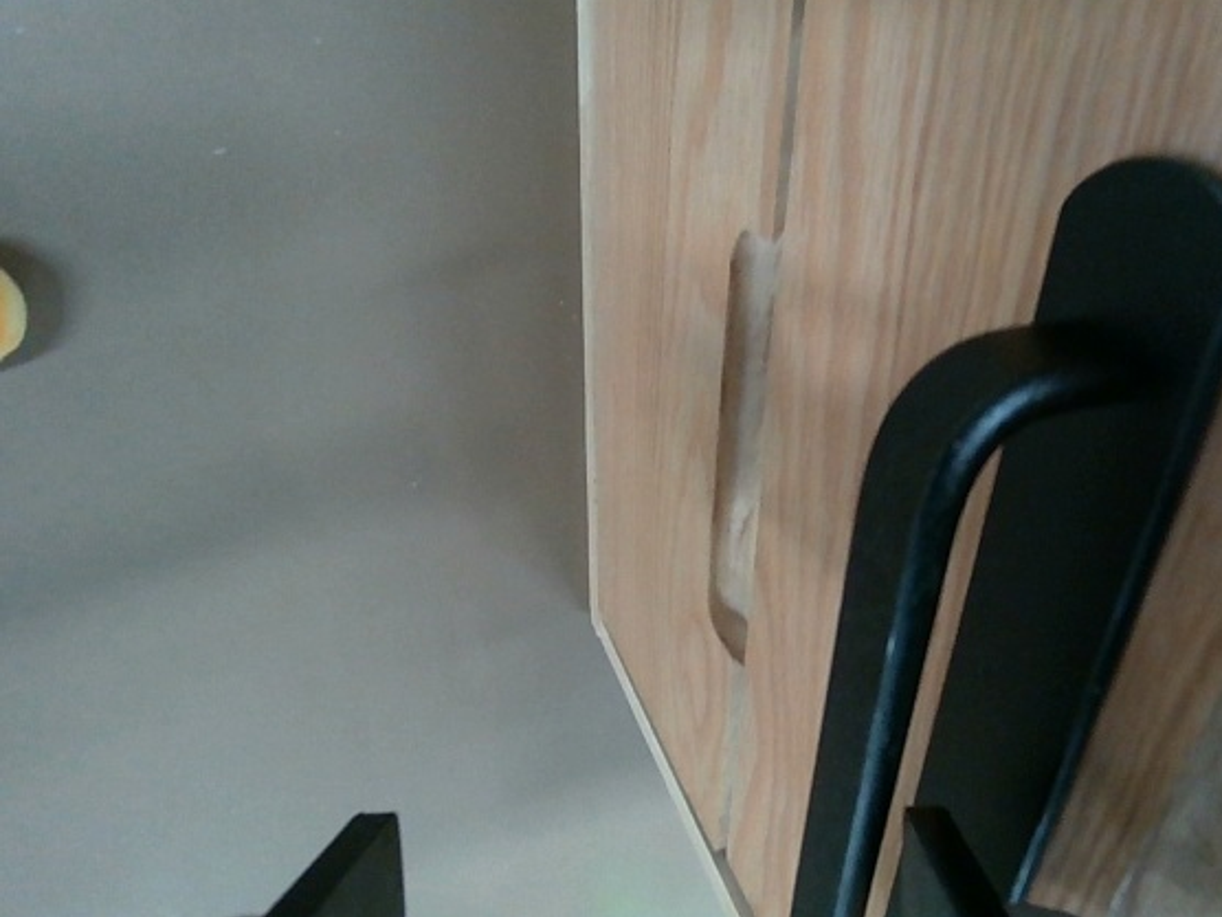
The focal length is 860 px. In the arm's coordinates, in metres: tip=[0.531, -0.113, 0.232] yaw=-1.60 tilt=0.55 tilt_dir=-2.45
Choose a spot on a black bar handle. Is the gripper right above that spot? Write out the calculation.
Black bar handle: pixel (913, 542)
Spot straight below the gripper: (458, 354)
Offset right in the image ≈ 0.033 m
Offset up in the image ≈ 0.066 m, after correcting for the viewing angle (in raw pixels, the point is below the landing spot)
Image right, in the arm's axes = (cos(yaw), sin(yaw)) = (cos(-1.60), sin(-1.60)) = (-0.029, -1.000)
Image up, in the arm's axes = (-sin(yaw), cos(yaw)) = (1.000, -0.029)
Move = offset right × image right + offset up × image up = 0.033 × (-0.029, -1.000) + 0.066 × (1.000, -0.029) = (0.065, -0.035) m
New position = tip + move = (0.531, -0.113) + (0.065, -0.035) = (0.596, -0.148) m
Distance to move = √(0.065² + (-0.035)²) = 0.074 m
Lined up (within 0.02 m)? 0.074 ≥ 0.02, so no
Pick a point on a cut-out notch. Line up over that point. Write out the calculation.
Cut-out notch: pixel (748, 456)
Spot straight below the gripper: (458, 354)
Offset right in the image ≈ 0.057 m
Offset up in the image ≈ 0.020 m, after correcting for the viewing angle (in raw pixels, the point is below the landing spot)
Image right, in the arm's axes = (cos(yaw), sin(yaw)) = (cos(-1.60), sin(-1.60)) = (-0.029, -1.000)
Image up, in the arm's axes = (-sin(yaw), cos(yaw)) = (1.000, -0.029)
Move = offset right × image right + offset up × image up = 0.057 × (-0.029, -1.000) + 0.020 × (1.000, -0.029) = (0.018, -0.058) m
New position = tip + move = (0.531, -0.113) + (0.018, -0.058) = (0.549, -0.171) m
Distance to move = √(0.018² + (-0.058)²) = 0.061 m
Lined up before the move (within 0.02 m)? 0.061 ≥ 0.02, so no
